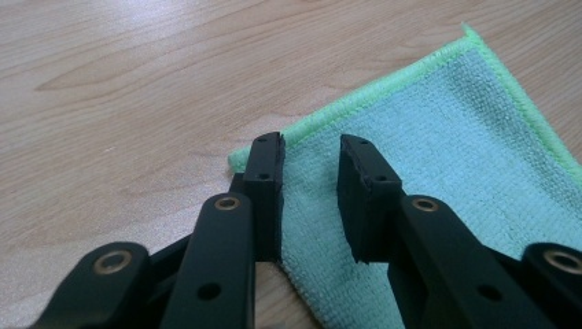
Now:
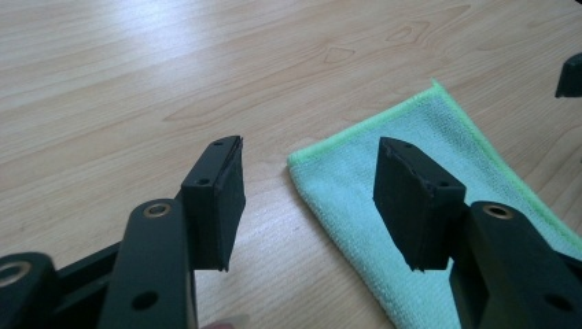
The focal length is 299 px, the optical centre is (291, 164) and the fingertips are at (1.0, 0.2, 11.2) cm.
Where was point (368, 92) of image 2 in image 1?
[364, 45]
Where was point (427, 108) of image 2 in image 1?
[456, 71]
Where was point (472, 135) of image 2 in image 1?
[524, 112]
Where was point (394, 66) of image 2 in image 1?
[402, 7]
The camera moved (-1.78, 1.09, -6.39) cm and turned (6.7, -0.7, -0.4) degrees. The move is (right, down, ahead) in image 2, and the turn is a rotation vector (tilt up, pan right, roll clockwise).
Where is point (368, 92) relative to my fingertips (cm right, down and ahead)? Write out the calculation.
In image 1: (364, 45)
Lens distortion: small
With the camera's turn undone = (364, 45) rotated by (-6.7, 0.7, 0.4) degrees = (366, 84)
Disparity in y = 84 − 92 = -8 px, too small to triangulate
Depth ≈ 22.0 cm
Right of the camera = (x − centre x) × depth / focal length = (368 − 291) × 22.0 / 299 = 5.7 cm
Down from the camera = (y − centre y) × depth / focal length = (92 − 164) × 22.0 / 299 = -5.3 cm
From the fingertips = (right, down, depth) − fingertips = (5.7, -5.3, 22.0) − (1.0, 0.2, 11.2) = (4.7, -5.5, 10.8) cm
Is that point where the fingertips would close? no
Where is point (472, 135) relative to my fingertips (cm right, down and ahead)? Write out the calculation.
In image 1: (524, 112)
Lens distortion: small
With the camera's turn undone = (524, 112) rotated by (-6.7, 0.7, 0.4) degrees = (527, 149)
Disparity in x = 527 − 472 = 55 px
Pixels from centre = 527 − 291 = 236 px
Depth = (focal length × move right − pixels from centre × move ahead) / disparity = (299 × (-1.78) − 236 × (-6.39)) / 55 = (-532.22 − (-1508.04)) / 55 = 975.82 / 55 = 17.7 cm
Right of the camera = (x − centre x) × depth / focal length = (472 − 291) × 17.7 / 299 = 10.7 cm
Down from the camera = (y − centre y) × depth / focal length = (135 − 164) × 17.7 / 299 = -1.7 cm
From the fingertips = (right, down, depth) − fingertips = (10.7, -1.7, 17.7) − (1.0, 0.2, 11.2) = (9.7, -1.9, 6.5) cm
Is that point where the fingertips would close? no
